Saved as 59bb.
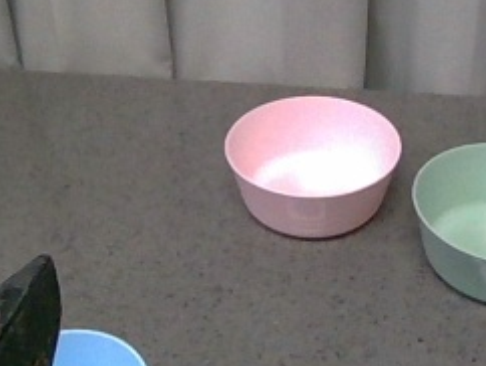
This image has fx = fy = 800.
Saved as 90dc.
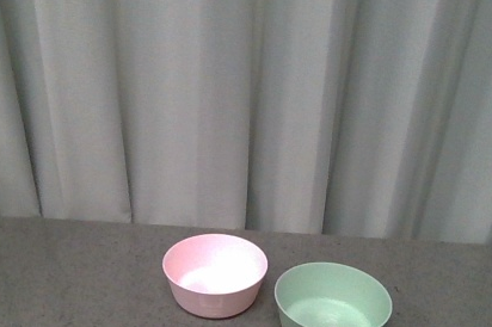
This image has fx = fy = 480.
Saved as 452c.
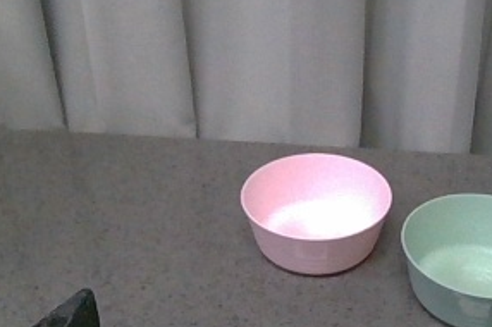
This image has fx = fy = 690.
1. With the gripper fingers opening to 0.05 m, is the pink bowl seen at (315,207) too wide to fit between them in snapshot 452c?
Yes
